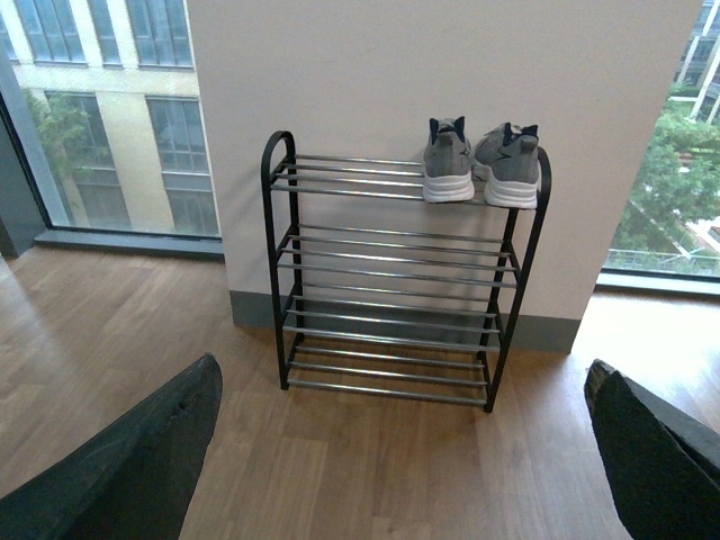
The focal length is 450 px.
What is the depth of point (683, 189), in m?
1.265
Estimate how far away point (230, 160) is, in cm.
96.7
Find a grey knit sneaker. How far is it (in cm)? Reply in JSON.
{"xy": [448, 160], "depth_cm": 69.6}
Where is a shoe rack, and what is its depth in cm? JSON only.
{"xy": [368, 317], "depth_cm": 111.2}
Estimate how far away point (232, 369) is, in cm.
105.9
